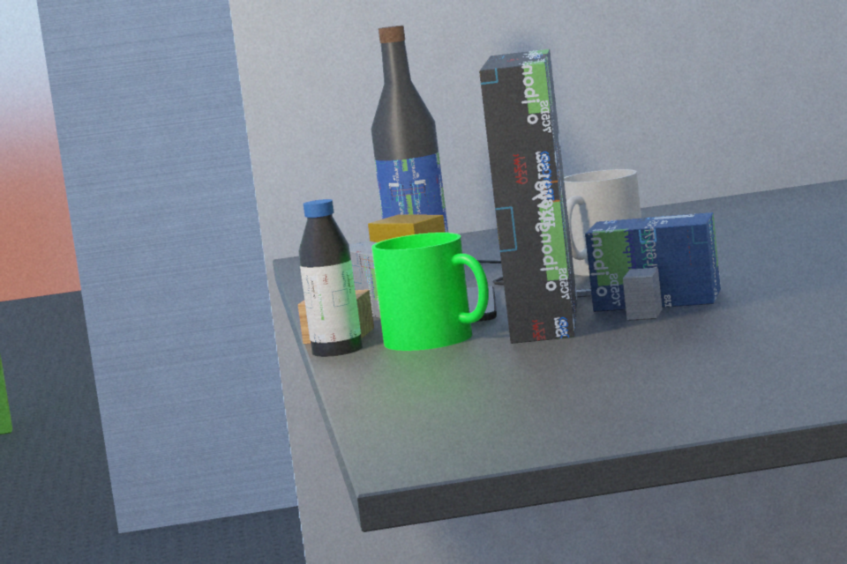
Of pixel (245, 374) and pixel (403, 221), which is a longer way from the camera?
Pixel (245, 374).
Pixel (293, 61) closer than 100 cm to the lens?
No.
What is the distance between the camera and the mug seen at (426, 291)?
195 cm.
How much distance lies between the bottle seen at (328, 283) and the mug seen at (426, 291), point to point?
10 cm.
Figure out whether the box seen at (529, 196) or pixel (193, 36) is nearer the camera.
The box seen at (529, 196).
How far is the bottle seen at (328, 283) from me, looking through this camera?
197 cm.
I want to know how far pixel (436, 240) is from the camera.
202 cm.
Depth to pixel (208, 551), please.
356 cm.
